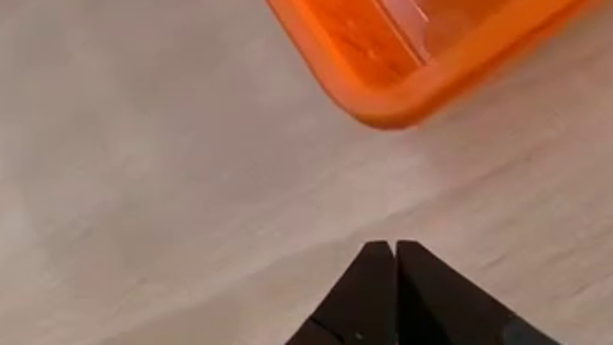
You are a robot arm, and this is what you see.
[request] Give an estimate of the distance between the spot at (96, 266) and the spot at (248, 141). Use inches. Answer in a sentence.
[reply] Measured point to point, the spot at (96, 266) and the spot at (248, 141) are 2.3 in apart.
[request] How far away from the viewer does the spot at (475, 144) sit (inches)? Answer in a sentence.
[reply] Measured from the camera, the spot at (475, 144) is 5.7 in away.
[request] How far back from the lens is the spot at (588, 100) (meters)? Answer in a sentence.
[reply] Looking through the camera, the spot at (588, 100) is about 0.138 m away.
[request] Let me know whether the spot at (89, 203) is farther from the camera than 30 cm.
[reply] no
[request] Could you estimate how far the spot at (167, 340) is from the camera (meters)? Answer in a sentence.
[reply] The spot at (167, 340) sits 0.167 m from the camera.
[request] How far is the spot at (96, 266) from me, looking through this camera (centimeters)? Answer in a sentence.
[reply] The estimated depth of the spot at (96, 266) from the camera is 17.8 cm.
